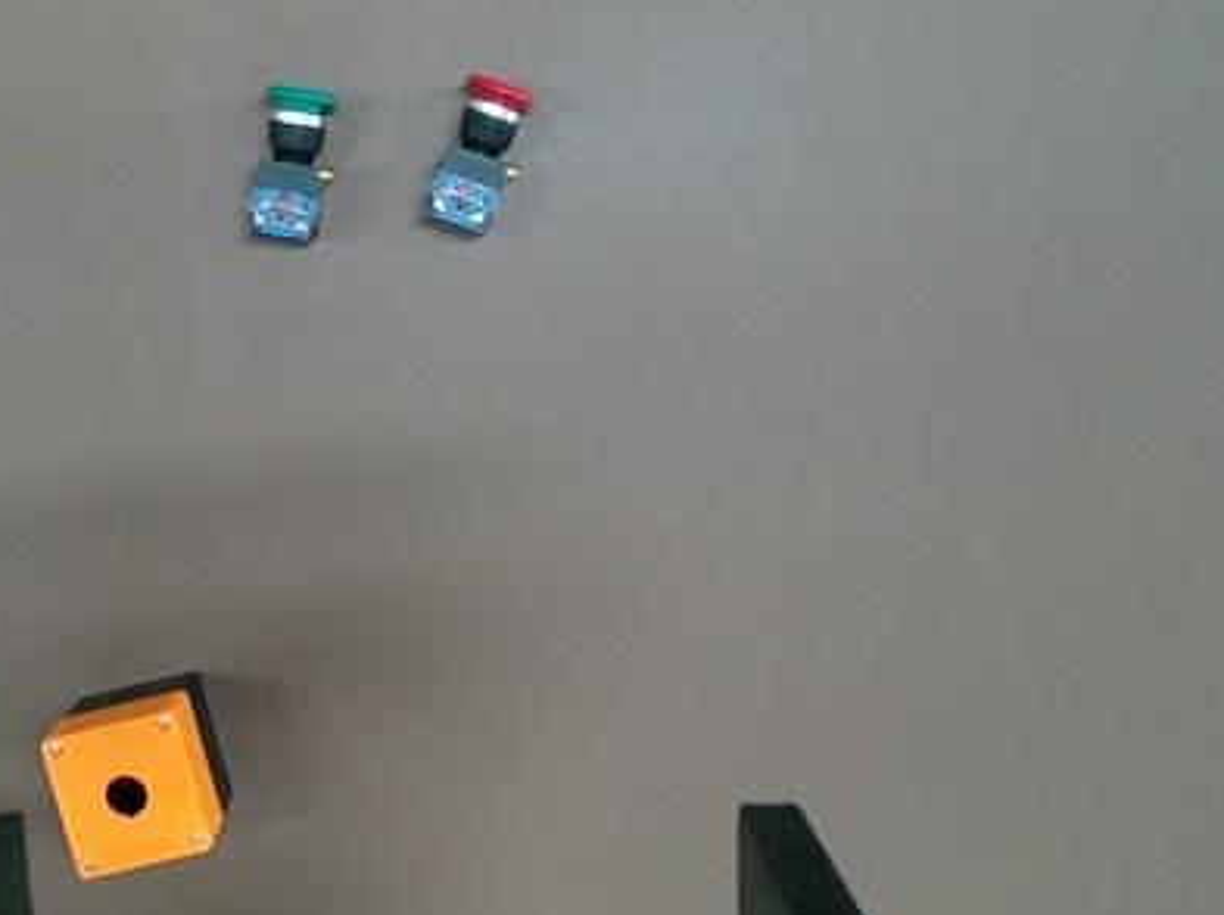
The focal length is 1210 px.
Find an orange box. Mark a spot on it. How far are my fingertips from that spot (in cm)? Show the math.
Where the fingertips would meet: pixel (385, 829), depth ≈ 16.4 cm
Orange box: pixel (135, 757), depth ≈ 62.1 cm
Forward = object depth - fingertip depth = 62.1 - 16.4 = 45.7 cm
Right of the fingertips ≈ -16.0 cm
Down from the fingertips ≈ 13.0 cm
Distance = √(forward² + right² + down²) = √(45.7² + (-16.0)² + 13.0²) = 50.1 cm
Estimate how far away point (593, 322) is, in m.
0.658
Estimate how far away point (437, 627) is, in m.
0.675
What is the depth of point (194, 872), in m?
0.690
